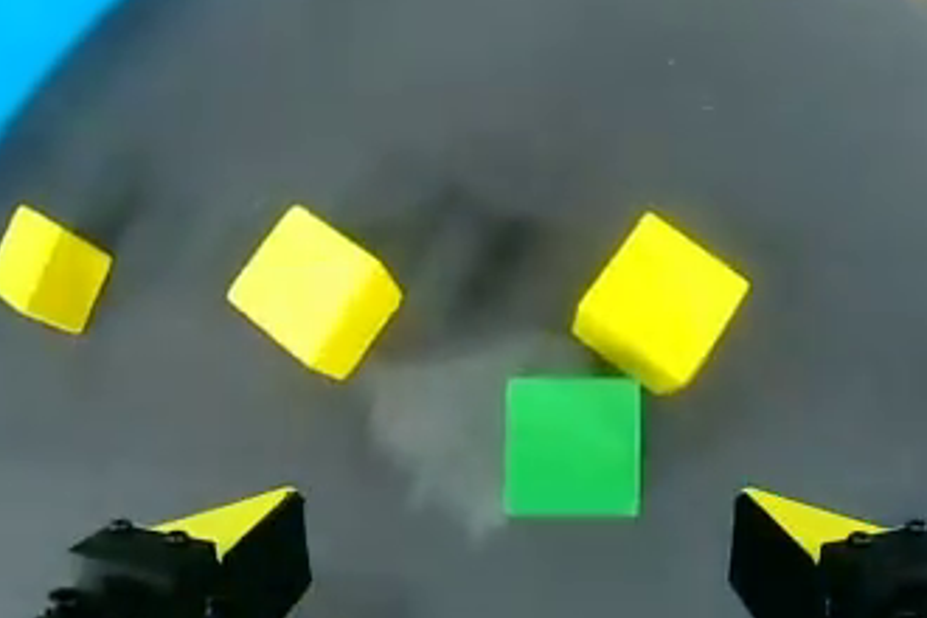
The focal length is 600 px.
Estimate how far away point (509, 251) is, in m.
0.163
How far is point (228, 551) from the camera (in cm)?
7.2
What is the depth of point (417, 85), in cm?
17.9
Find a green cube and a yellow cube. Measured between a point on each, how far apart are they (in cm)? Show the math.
Green cube: pixel (568, 425), depth ~ 12.2 cm
Yellow cube: pixel (664, 299), depth ~ 13.0 cm
Gap across the image ~ 3.4 cm
Depth gap = 13.0 - 12.2 = 0.8 cm
Distance = sqrt(gap across the image**2 + depth gap**2) = sqrt(3.4**2 + 0.8**2) = 3.5 cm
